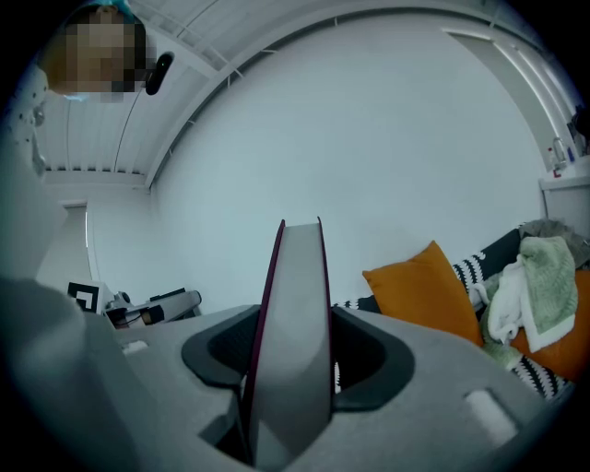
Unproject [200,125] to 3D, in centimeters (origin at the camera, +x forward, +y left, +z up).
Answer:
(100.8, 95.5, 111.4)

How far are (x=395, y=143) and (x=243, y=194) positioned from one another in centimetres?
90.0

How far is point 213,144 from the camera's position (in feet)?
3.079

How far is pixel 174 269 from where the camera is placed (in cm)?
134.2

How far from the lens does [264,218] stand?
810mm

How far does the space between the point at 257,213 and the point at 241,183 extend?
0.788 feet

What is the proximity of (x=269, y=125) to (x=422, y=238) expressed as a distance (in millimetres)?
1059

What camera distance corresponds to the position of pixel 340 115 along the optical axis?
1.901 ft

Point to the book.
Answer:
(289, 340)

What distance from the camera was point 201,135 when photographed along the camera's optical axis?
1.002 meters

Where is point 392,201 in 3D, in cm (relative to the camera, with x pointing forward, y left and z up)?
(54.9, -43.9, 16.1)

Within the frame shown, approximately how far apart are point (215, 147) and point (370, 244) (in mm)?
1313

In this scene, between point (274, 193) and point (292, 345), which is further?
point (274, 193)

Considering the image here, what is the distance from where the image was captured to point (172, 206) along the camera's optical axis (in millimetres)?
1255

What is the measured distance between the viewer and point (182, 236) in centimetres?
118.7

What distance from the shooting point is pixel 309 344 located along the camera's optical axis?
0.085m

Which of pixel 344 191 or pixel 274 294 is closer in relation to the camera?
pixel 274 294

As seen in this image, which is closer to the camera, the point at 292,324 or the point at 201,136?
the point at 292,324
